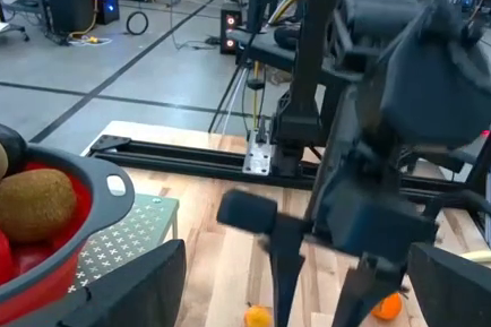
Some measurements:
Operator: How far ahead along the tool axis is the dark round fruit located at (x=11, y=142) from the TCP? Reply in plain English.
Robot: Looks like 0.199 m.
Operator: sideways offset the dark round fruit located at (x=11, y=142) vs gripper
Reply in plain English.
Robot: Best guess: 0.221 m left.
